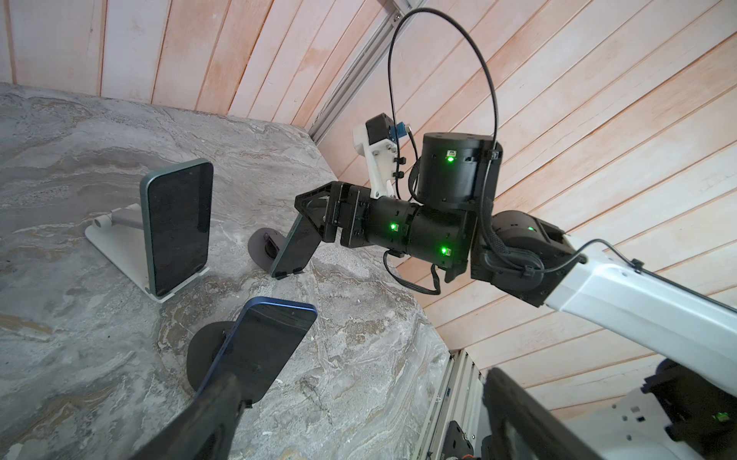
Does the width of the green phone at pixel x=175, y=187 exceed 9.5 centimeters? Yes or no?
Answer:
no
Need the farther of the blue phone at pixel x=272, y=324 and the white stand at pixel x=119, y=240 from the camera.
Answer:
The white stand.
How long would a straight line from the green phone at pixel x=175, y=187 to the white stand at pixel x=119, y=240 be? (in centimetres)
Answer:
approx 13.5 centimeters
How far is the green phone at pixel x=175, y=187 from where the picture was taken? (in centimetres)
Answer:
23.8 centimeters.
